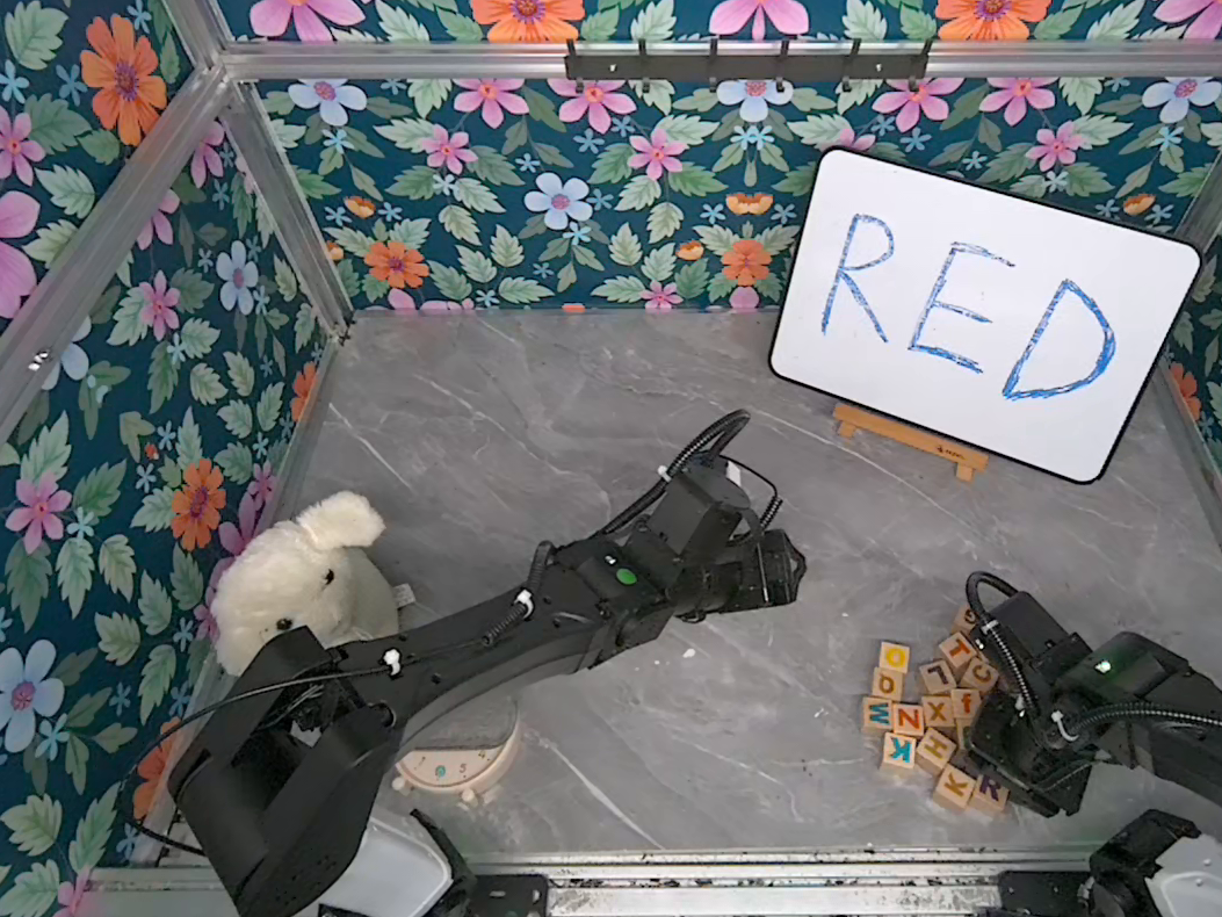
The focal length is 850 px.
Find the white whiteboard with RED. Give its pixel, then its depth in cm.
(1041, 360), 95.1 cm
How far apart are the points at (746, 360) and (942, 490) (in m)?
0.318
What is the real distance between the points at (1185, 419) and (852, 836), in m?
0.747
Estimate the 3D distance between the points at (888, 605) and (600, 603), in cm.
46.6
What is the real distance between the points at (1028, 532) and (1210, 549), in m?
0.209
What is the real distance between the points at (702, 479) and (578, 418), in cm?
47.4
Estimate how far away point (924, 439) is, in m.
1.033
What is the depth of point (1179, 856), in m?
0.639
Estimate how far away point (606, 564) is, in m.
0.625
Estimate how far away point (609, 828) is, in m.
0.806
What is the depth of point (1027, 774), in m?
0.721
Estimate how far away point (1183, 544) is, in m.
1.002
